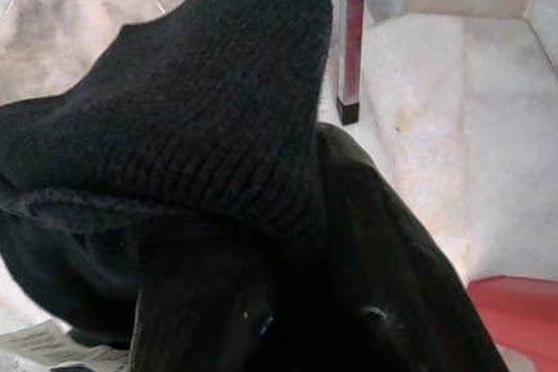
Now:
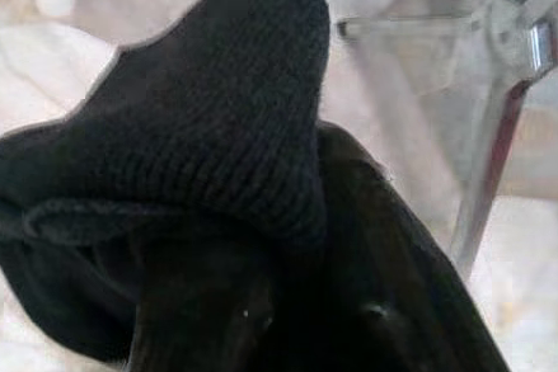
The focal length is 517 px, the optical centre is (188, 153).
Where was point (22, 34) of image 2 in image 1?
out of view
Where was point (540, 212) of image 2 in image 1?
[446, 27]
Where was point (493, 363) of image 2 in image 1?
on the gripper
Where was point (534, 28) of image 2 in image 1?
out of view
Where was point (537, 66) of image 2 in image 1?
out of view
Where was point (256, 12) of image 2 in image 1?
on the gripper
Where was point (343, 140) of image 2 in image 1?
on the gripper
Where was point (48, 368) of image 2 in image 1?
out of view
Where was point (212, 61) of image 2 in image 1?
on the gripper
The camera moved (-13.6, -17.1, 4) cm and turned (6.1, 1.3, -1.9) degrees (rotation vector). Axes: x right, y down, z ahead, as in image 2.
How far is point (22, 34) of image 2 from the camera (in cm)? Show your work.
In image 1: out of view, so can't triangulate
Depth by eye ≈ 83.2 cm
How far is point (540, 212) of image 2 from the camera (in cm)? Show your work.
In image 1: (446, 27)
Lens distortion: small
Without the rotation = (446, 27) rotated by (-6.1, -1.3, 1.9) degrees = (430, 93)
Shift in y = 93 - 212 = -119 px
Pixels from centre = 93 - 153 = -60 px
Depth = (focal length * move down - pixels from centre * move ahead) / shift = (517 * (-17.1) - (-60) * 4) / (-119) = (-8840.7 - (-240)) / (-119) = -8600.7 / (-119) = 72.3 cm
